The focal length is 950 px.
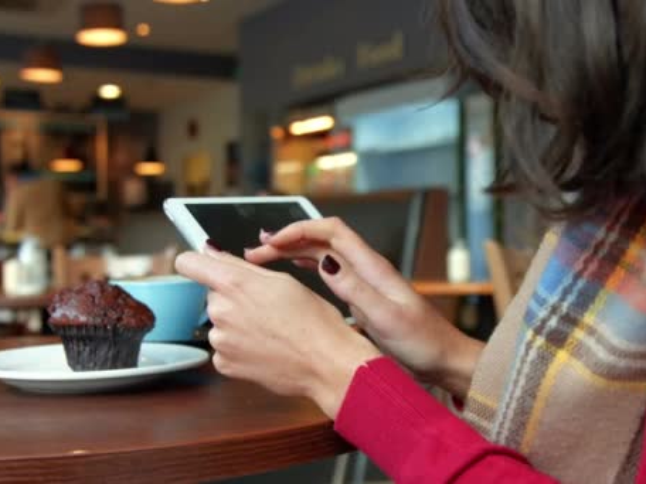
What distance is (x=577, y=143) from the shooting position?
0.76 m

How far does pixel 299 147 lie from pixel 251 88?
3.33 feet

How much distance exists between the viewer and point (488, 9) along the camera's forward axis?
825 mm

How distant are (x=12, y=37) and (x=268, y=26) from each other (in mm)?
2847

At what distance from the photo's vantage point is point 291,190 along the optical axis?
352 inches

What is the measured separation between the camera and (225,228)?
1035 millimetres

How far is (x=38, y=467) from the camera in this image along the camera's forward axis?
0.76 meters

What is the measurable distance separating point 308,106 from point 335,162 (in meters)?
0.76

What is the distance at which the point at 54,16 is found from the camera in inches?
355

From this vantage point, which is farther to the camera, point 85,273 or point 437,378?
point 85,273

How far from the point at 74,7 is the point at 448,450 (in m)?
8.56

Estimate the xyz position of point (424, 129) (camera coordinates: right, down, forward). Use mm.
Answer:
(736, -818, 6894)

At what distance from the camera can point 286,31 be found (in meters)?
8.66

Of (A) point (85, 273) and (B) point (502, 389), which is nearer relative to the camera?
(B) point (502, 389)

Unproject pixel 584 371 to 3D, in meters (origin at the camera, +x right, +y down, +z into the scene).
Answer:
(0.22, 0.11, 0.79)

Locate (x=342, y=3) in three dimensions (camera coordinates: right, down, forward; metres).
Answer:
(0.16, -1.94, 7.71)

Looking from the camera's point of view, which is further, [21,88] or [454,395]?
[21,88]

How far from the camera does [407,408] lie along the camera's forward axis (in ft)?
2.66

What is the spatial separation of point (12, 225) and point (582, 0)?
10.1 m

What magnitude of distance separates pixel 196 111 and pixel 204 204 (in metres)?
12.7

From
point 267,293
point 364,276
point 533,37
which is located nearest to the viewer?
point 533,37

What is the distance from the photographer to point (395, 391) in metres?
0.82

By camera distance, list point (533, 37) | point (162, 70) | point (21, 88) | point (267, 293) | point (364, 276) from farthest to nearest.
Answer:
point (21, 88), point (162, 70), point (364, 276), point (267, 293), point (533, 37)
